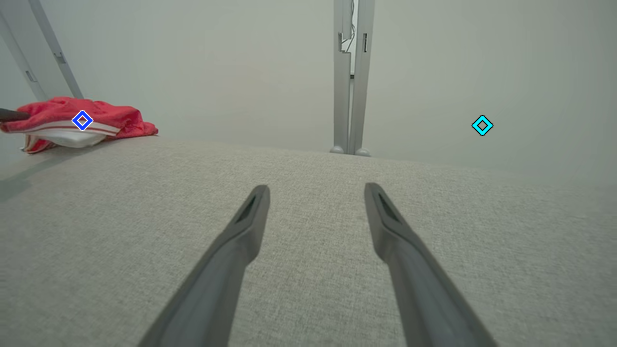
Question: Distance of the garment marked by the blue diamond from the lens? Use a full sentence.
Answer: In camera coordinates, the garment marked by the blue diamond has a depth of 36.7 cm.

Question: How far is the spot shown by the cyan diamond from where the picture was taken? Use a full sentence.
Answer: The spot shown by the cyan diamond lies at roughly 50.0 cm from the camera.

